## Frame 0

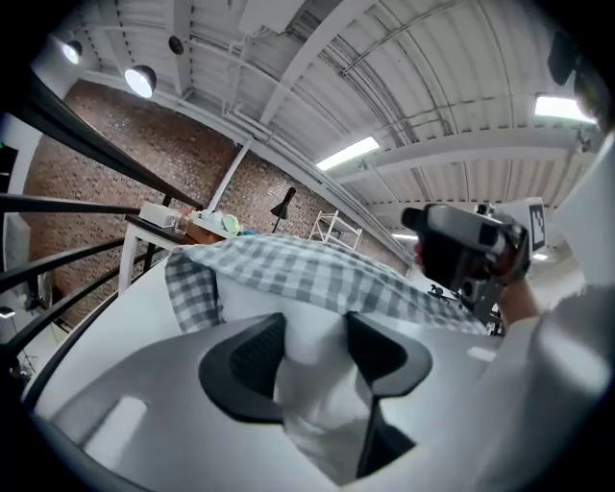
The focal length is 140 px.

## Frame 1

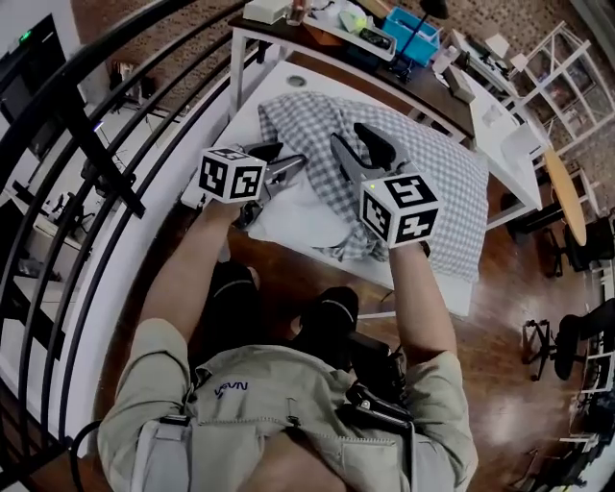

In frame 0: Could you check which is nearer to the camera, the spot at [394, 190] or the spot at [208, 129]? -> The spot at [208, 129].
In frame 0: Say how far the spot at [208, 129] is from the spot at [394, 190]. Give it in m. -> 4.04 m.
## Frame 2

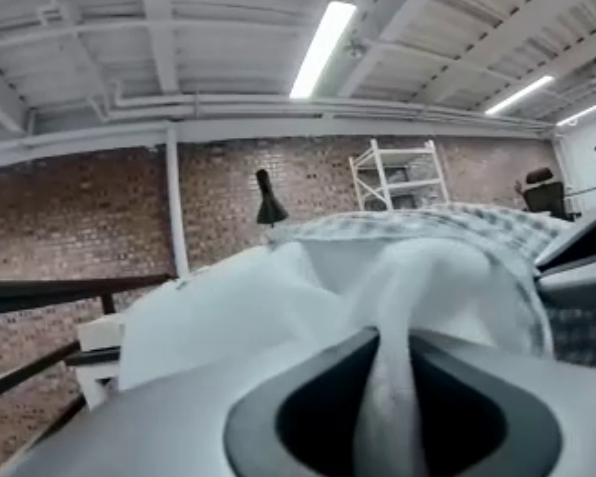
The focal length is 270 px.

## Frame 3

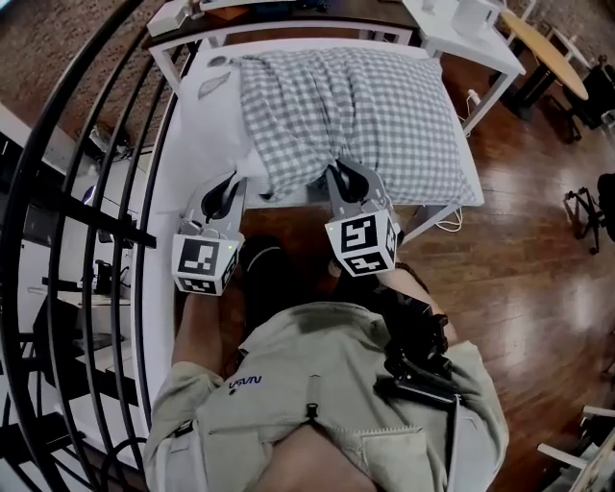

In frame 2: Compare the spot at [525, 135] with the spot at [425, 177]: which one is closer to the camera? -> The spot at [425, 177].
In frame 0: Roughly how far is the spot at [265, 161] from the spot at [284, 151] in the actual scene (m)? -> 0.46 m.
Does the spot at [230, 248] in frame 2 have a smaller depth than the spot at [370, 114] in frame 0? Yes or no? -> No.
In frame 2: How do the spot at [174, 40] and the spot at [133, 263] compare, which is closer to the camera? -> The spot at [174, 40].
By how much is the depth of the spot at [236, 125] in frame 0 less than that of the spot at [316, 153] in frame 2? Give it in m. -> 1.23 m.
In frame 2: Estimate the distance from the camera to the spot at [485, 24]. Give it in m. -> 1.99 m.
